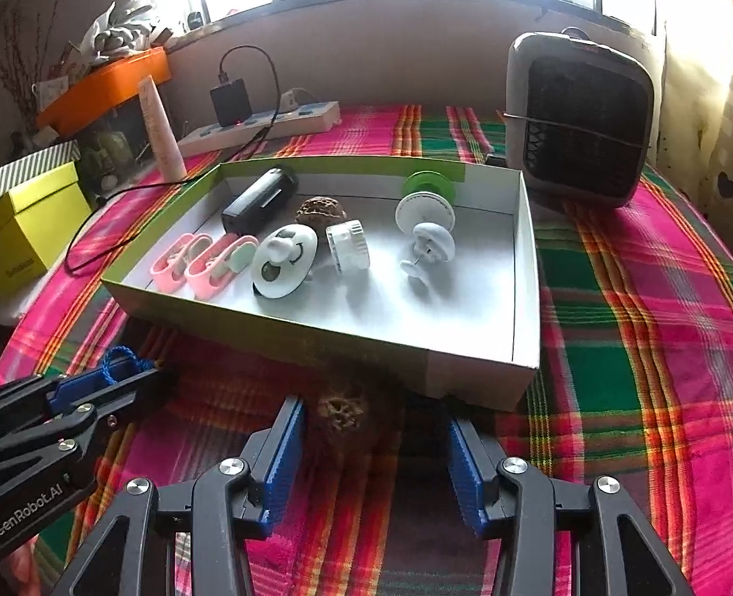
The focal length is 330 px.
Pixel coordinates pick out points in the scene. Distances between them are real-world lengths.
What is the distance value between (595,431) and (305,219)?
0.606 ft

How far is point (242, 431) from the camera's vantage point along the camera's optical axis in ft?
0.411

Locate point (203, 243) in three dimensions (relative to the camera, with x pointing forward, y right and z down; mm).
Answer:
(204, -111, -39)

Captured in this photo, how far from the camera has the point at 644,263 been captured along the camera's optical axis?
0.167 meters

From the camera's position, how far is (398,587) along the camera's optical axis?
0.256 feet

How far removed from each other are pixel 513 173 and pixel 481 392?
5.70 inches

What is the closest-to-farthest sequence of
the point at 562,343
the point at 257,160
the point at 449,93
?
the point at 562,343, the point at 257,160, the point at 449,93

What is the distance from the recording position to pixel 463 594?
0.073 m

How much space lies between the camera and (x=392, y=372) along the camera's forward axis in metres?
0.119

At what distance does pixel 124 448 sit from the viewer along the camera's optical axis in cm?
12.0

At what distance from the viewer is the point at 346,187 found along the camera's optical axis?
0.233 m

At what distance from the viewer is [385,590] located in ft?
0.256

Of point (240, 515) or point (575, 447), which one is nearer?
point (240, 515)

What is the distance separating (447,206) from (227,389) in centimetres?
14.7

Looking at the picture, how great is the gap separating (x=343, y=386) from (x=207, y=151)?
0.448m

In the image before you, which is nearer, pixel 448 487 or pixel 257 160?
pixel 448 487

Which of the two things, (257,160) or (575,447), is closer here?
(575,447)

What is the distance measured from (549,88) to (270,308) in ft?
0.754

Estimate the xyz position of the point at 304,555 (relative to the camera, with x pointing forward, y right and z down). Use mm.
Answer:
(89, -22, 90)

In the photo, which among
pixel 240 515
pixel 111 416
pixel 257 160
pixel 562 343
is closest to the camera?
pixel 240 515

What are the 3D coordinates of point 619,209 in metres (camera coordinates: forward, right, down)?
(0.212, 0.214, -0.079)

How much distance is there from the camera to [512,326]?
145mm

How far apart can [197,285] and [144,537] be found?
0.499 ft
